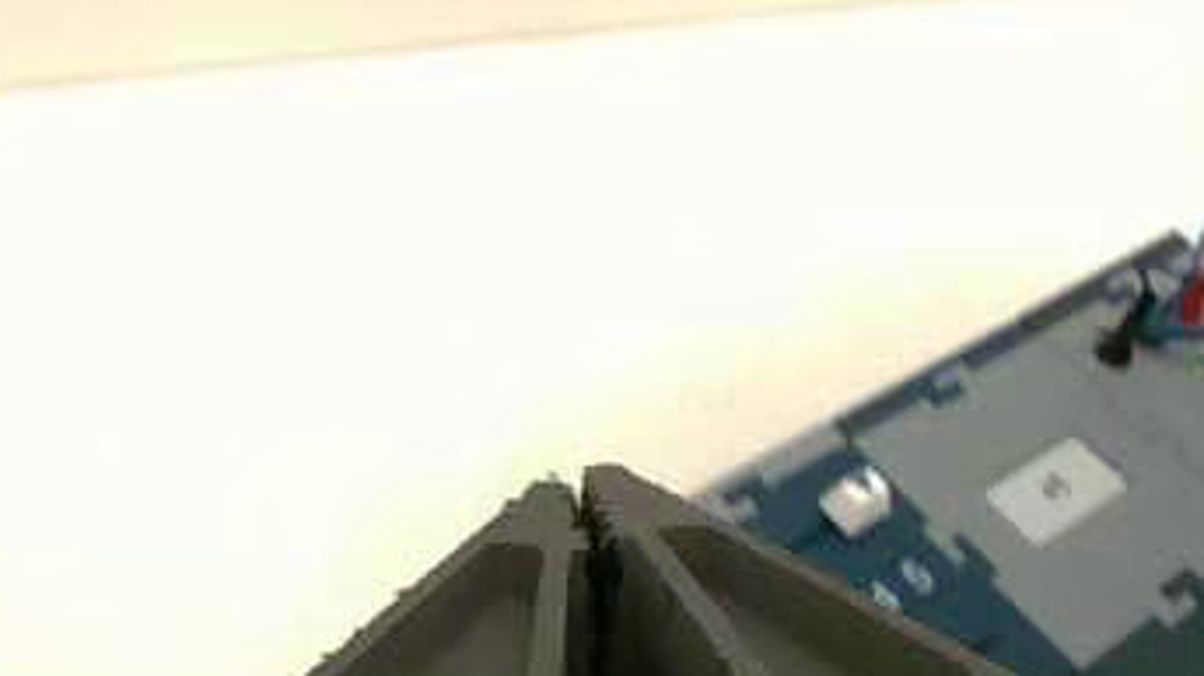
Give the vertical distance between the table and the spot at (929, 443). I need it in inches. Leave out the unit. 3.2
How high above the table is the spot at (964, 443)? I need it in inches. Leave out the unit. 3.2
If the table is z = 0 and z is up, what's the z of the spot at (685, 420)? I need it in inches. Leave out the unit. 0.0
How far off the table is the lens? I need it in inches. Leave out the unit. 17.9
